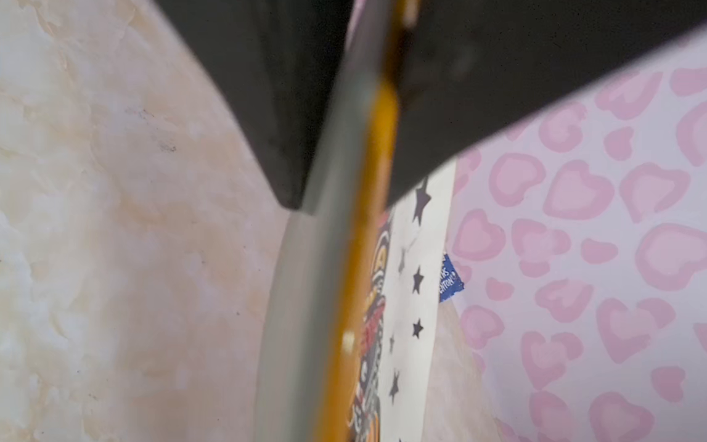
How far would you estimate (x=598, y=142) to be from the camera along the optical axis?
0.595 metres

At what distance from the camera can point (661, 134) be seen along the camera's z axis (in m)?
0.562

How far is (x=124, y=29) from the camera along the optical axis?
34.9 centimetres

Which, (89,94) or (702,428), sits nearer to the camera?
(89,94)

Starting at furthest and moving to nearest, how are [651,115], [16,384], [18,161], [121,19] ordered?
[651,115] → [121,19] → [18,161] → [16,384]

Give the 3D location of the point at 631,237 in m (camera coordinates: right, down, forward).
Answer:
(0.324, 0.024, 0.562)

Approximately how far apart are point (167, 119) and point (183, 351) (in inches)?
7.40

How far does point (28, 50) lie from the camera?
264mm

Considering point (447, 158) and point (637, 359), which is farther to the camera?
point (637, 359)

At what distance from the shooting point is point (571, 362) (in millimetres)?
576

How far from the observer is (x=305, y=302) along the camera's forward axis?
5.1cm

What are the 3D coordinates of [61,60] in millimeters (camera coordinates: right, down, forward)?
(-214, -110, 283)

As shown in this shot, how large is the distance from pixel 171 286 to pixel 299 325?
0.842 feet

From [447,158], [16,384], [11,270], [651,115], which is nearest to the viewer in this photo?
[447,158]

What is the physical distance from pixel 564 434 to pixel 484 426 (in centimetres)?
11.1

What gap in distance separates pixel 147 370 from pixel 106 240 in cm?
8.5

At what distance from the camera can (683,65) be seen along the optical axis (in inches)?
22.01

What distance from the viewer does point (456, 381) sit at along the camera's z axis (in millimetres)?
535

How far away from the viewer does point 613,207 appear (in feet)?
1.890

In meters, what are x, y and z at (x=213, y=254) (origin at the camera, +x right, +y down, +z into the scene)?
(-0.113, 0.026, 0.318)

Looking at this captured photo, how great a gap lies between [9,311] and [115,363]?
6.3 centimetres

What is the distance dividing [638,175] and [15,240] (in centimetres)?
63.8

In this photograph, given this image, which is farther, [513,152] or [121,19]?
[513,152]
